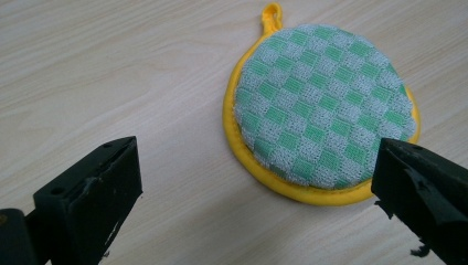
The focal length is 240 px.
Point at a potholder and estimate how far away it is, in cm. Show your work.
Position in the image: (319, 98)
Endpoints: (281, 193), (359, 36)
Span in the image = sqrt((359 - 281)^2 + (193 - 36)^2) = 175 px
Actual span ≈ 11.3 cm
Distance from the camera = focal length * actual span / span in the image = 240 * 11.3 / 175 = 15.5 cm
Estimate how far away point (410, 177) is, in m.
0.071
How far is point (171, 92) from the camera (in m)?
0.179
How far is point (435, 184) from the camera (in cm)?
6.6
